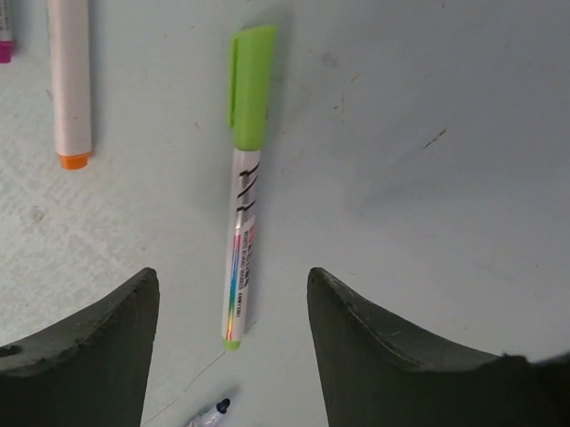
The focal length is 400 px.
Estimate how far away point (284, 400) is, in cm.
22.2
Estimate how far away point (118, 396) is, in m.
0.094
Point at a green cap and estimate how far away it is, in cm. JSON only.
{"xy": [254, 41], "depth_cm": 13.1}
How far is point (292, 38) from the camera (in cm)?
13.7
